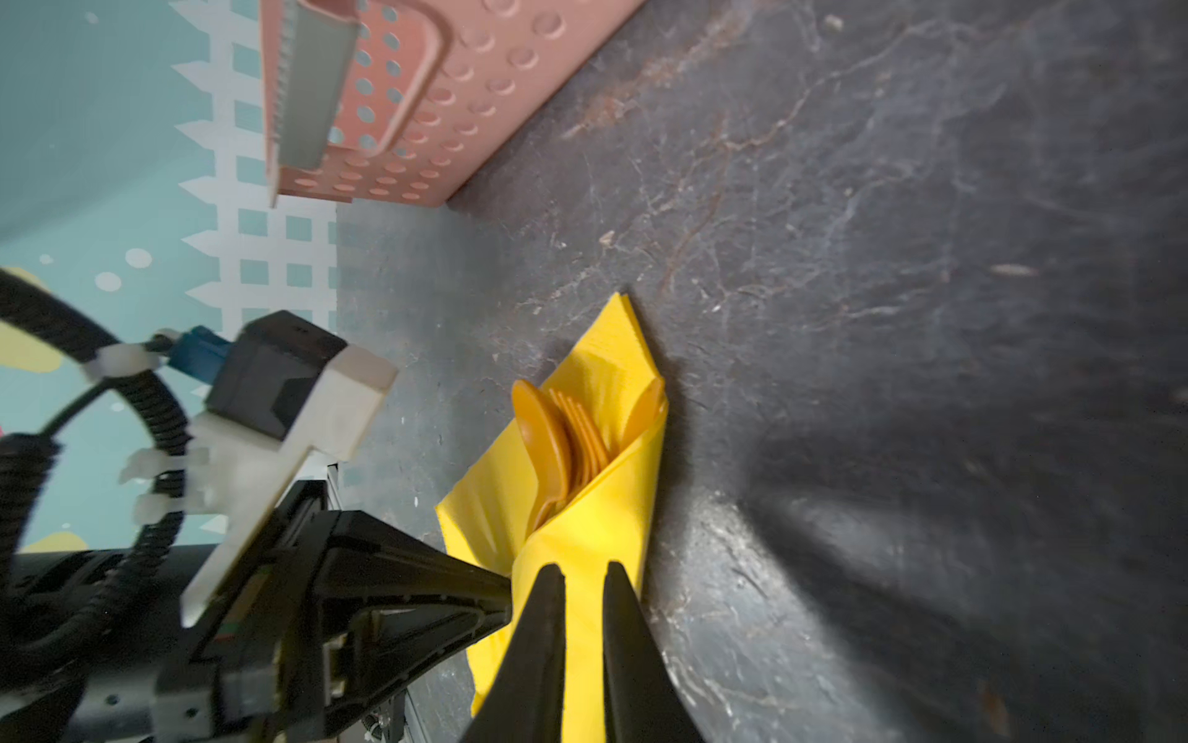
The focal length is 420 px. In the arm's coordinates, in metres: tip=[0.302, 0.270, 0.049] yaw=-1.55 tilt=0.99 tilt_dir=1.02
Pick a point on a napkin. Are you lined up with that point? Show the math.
Napkin: pixel (618, 514)
Going straight down, the gripper lands at: (683, 546)
Error right in the picture ≈ -0.016 m
Error up in the picture ≈ 0.006 m
Picture right, in the arm's axes = (cos(yaw), sin(yaw)) = (cos(-1.55), sin(-1.55)) = (0.021, -1.000)
Picture up, in the arm's axes = (-sin(yaw), cos(yaw)) = (1.000, 0.021)
Move = error right × picture right + error up × picture up = -0.016 × (0.021, -1.000) + 0.006 × (1.000, 0.021) = (0.006, 0.016) m
Goal = tip + move = (0.302, 0.270) + (0.006, 0.016) = (0.308, 0.286) m
Distance to move = √(0.006² + 0.016²) = 0.017 m
Lined up (within 0.02 m)? 0.017 < 0.02, so yes
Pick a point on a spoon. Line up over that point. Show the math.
Spoon: pixel (547, 431)
Going straight down, the gripper lands at: (683, 546)
Error right in the picture ≈ -0.044 m
Error up in the picture ≈ 0.026 m
Picture right, in the arm's axes = (cos(yaw), sin(yaw)) = (cos(-1.55), sin(-1.55)) = (0.021, -1.000)
Picture up, in the arm's axes = (-sin(yaw), cos(yaw)) = (1.000, 0.021)
Move = error right × picture right + error up × picture up = -0.044 × (0.021, -1.000) + 0.026 × (1.000, 0.021) = (0.025, 0.045) m
Goal = tip + move = (0.302, 0.270) + (0.025, 0.045) = (0.327, 0.315) m
Distance to move = √(0.025² + 0.045²) = 0.051 m
Lined up already (within 0.02 m)? 0.051 ≥ 0.02, so no
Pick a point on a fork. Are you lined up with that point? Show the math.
Fork: pixel (589, 438)
Going straight down, the gripper lands at: (683, 546)
Error right in the picture ≈ -0.030 m
Error up in the picture ≈ 0.025 m
Picture right, in the arm's axes = (cos(yaw), sin(yaw)) = (cos(-1.55), sin(-1.55)) = (0.021, -1.000)
Picture up, in the arm's axes = (-sin(yaw), cos(yaw)) = (1.000, 0.021)
Move = error right × picture right + error up × picture up = -0.030 × (0.021, -1.000) + 0.025 × (1.000, 0.021) = (0.024, 0.031) m
Goal = tip + move = (0.302, 0.270) + (0.024, 0.031) = (0.326, 0.301) m
Distance to move = √(0.024² + 0.031²) = 0.039 m
Lined up (within 0.02 m)? 0.039 ≥ 0.02, so no
